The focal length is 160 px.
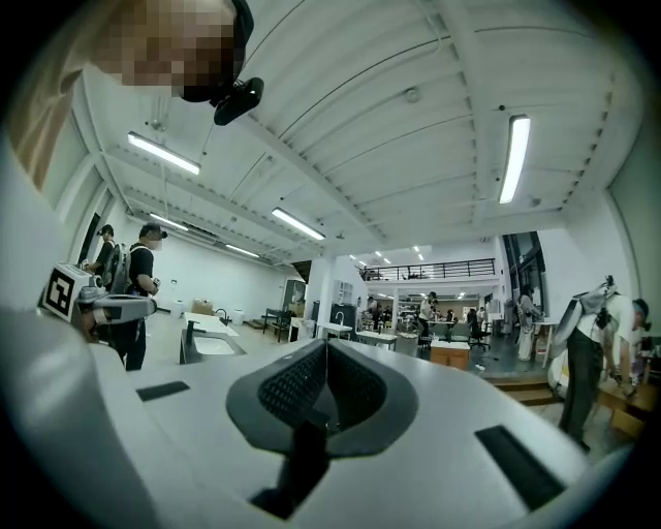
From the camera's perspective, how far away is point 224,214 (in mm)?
3248

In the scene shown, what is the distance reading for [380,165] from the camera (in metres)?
1.658

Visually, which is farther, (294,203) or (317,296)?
(317,296)

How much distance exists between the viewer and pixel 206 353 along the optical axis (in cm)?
82.7

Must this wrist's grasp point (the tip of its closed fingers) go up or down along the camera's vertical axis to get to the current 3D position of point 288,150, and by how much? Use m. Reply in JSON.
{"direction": "up", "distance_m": 1.322}

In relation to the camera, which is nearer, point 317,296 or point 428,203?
point 428,203

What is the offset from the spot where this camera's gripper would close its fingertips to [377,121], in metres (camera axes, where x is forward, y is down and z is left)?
(1.034, -1.374, -0.442)

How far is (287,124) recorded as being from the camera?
1259 mm

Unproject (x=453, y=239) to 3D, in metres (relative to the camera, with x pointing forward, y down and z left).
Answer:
(2.598, -0.438, -2.425)

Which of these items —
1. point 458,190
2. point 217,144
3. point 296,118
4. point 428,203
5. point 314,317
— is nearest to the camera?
point 296,118

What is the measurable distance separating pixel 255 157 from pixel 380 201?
191.8cm

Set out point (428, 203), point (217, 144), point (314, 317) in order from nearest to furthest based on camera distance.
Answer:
point (217, 144) < point (428, 203) < point (314, 317)

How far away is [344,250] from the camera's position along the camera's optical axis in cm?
416.7

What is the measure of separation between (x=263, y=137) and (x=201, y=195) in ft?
6.489

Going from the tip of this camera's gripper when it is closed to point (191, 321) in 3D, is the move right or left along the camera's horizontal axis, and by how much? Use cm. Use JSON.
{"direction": "left", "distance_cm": 107.0}

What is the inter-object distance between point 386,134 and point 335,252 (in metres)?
3.276

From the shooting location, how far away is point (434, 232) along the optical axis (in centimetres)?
283.5

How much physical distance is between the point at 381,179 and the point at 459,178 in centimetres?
103.3

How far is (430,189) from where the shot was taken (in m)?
1.845

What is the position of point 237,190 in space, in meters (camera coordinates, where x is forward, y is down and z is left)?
(2.366, -1.251, 1.669)

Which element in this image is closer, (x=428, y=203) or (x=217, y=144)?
(x=217, y=144)

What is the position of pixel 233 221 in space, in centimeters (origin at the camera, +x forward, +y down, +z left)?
(358.9, -103.0, 253.0)

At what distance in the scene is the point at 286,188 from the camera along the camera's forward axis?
2276 millimetres

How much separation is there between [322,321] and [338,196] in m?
2.995

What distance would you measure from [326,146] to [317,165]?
1.054 feet

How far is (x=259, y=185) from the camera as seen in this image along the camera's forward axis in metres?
2.233

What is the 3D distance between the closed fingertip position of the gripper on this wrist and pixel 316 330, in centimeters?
407.1
